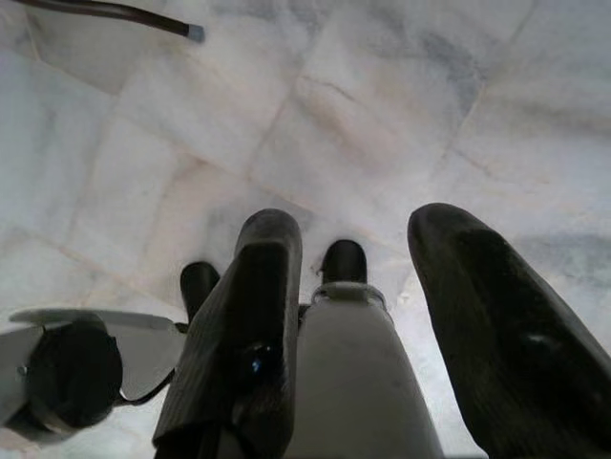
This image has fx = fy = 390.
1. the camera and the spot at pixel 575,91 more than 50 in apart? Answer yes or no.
No
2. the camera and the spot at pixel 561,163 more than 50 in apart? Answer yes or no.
No
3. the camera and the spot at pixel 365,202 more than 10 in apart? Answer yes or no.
Yes
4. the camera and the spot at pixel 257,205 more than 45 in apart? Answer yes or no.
No
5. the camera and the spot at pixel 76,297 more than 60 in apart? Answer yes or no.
No
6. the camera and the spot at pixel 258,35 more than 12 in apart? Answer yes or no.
Yes
